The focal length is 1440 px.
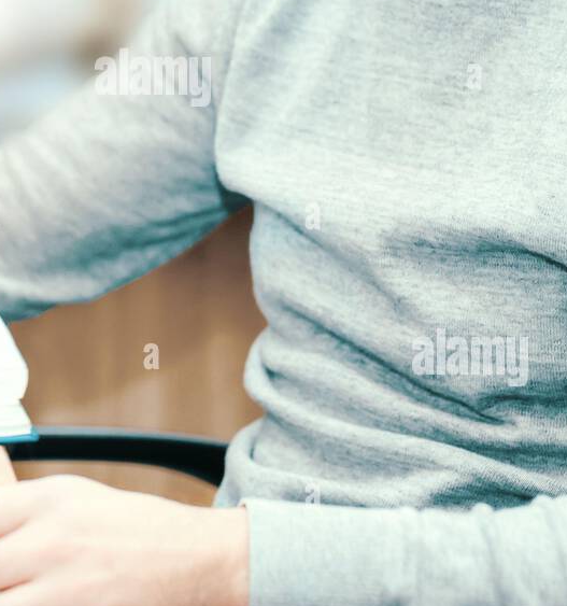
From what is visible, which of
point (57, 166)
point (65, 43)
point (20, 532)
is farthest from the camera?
point (65, 43)

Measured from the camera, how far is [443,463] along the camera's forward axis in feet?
3.10

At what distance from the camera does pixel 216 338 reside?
194 cm

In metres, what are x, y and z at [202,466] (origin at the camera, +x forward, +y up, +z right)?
(1.08, -0.12, -0.06)

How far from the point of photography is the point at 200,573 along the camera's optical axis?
0.65 metres

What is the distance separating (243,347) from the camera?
76.7 inches

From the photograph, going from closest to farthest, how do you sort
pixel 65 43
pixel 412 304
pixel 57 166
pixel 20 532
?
pixel 20 532 → pixel 412 304 → pixel 57 166 → pixel 65 43

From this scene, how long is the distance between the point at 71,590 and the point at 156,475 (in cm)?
131

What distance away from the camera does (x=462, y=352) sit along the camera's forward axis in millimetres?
941

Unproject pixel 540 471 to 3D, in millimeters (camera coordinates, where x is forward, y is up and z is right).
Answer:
(940, -104, 159)

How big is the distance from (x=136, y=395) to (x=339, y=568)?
131cm

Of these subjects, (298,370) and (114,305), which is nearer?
(298,370)

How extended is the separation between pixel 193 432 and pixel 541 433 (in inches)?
43.3

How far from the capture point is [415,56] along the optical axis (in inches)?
39.8

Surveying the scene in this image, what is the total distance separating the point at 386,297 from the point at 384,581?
34 cm

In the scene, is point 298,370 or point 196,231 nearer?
point 298,370

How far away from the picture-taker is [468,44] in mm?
984

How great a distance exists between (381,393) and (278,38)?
30 cm

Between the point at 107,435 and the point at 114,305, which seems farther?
the point at 114,305

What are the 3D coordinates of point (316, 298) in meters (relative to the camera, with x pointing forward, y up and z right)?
(1.03, 0.00, 0.02)

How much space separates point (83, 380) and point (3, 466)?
1073 mm

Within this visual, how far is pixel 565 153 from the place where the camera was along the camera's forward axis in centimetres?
89

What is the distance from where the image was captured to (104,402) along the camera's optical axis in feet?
6.42
